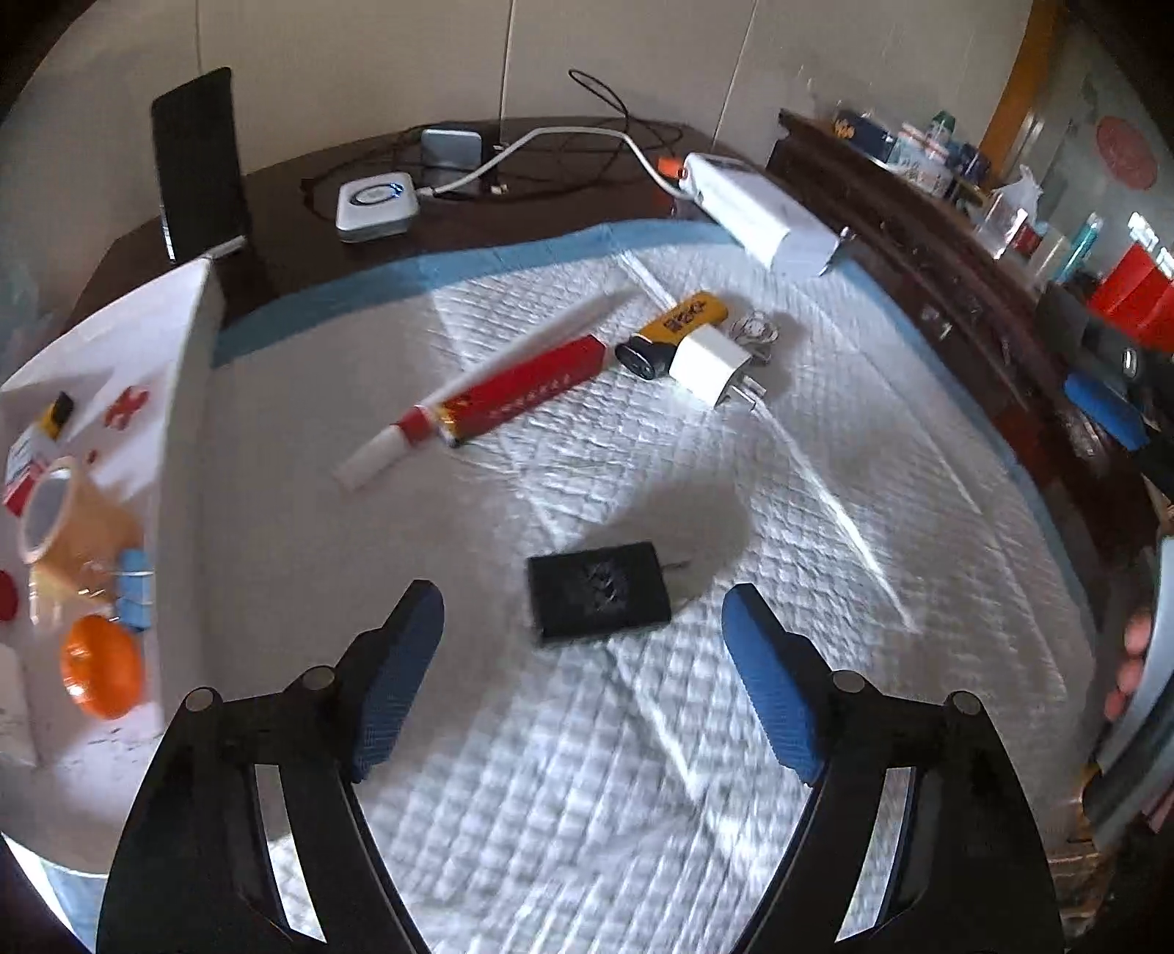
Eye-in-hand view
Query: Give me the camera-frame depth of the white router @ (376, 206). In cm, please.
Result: about 25.2 cm
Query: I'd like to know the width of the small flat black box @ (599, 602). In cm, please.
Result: about 2.8 cm
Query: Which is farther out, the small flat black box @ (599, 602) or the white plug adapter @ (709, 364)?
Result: the white plug adapter
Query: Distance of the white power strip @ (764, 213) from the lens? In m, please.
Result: about 0.270 m
